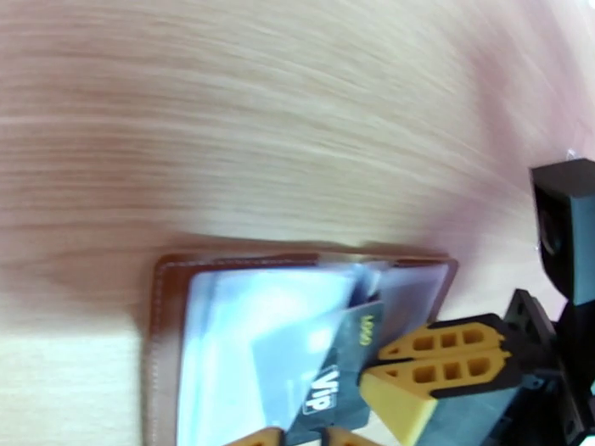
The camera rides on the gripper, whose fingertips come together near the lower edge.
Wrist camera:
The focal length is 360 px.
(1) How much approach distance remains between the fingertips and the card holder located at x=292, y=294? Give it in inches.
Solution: 1.8 in in the pointing direction.
